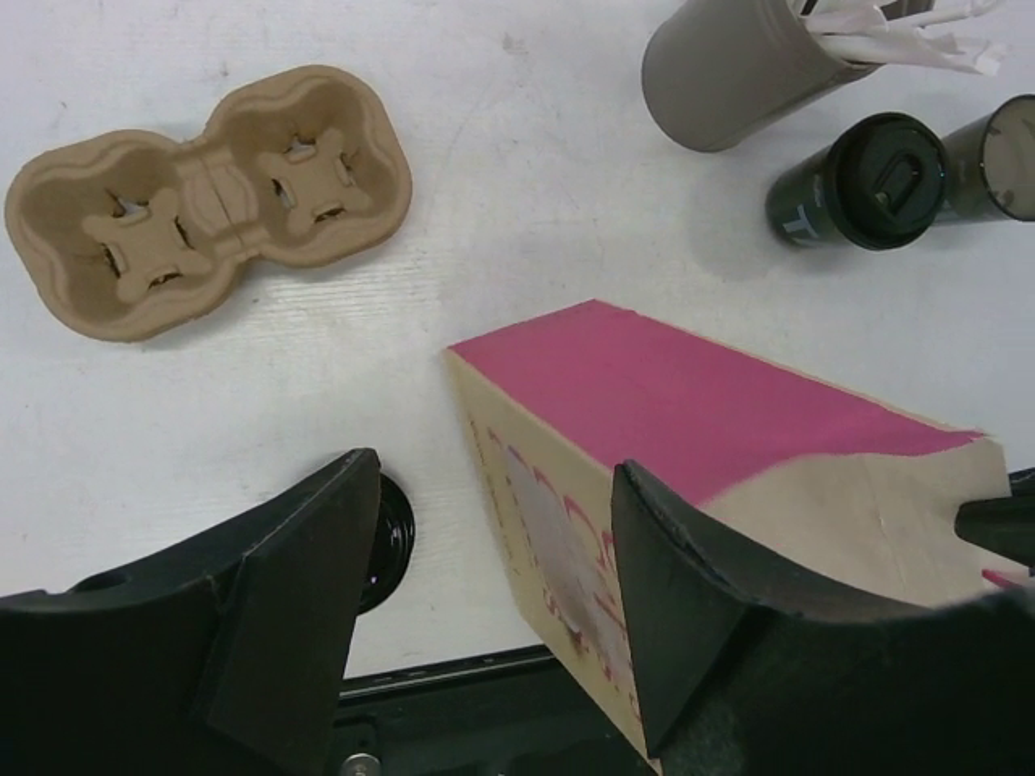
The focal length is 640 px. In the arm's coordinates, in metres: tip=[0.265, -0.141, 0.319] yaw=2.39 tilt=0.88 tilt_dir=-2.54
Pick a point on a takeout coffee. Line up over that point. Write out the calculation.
Takeout coffee: pixel (866, 181)
Spot straight below the gripper: (399, 405)
Offset right in the image ≈ 0.283 m
Offset up in the image ≈ 0.147 m
Image right, in the arm's axes = (cos(yaw), sin(yaw)) = (cos(2.39), sin(2.39)) = (-0.731, 0.683)
Image up, in the arm's axes = (-sin(yaw), cos(yaw)) = (-0.683, -0.731)
Move = offset right × image right + offset up × image up = 0.283 × (-0.731, 0.683) + 0.147 × (-0.683, -0.731) = (-0.307, 0.086) m
New position = tip + move = (0.265, -0.141) + (-0.307, 0.086) = (-0.042, -0.055) m
Length of the move = √((-0.307)² + 0.086²) = 0.319 m
Lined up to begin with (within 0.02 m)? 0.319 ≥ 0.02, so no
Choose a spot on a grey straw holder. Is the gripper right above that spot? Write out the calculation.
Grey straw holder: pixel (728, 67)
Spot straight below the gripper: (399, 405)
Offset right in the image ≈ 0.190 m
Offset up in the image ≈ 0.211 m
Image right, in the arm's axes = (cos(yaw), sin(yaw)) = (cos(2.39), sin(2.39)) = (-0.731, 0.683)
Image up, in the arm's axes = (-sin(yaw), cos(yaw)) = (-0.683, -0.731)
Move = offset right × image right + offset up × image up = 0.190 × (-0.731, 0.683) + 0.211 × (-0.683, -0.731) = (-0.283, -0.024) m
New position = tip + move = (0.265, -0.141) + (-0.283, -0.024) = (-0.018, -0.165) m
Length of the move = √((-0.283)² + (-0.024)²) = 0.284 m
Lined up (within 0.02 m)? 0.284 ≥ 0.02, so no
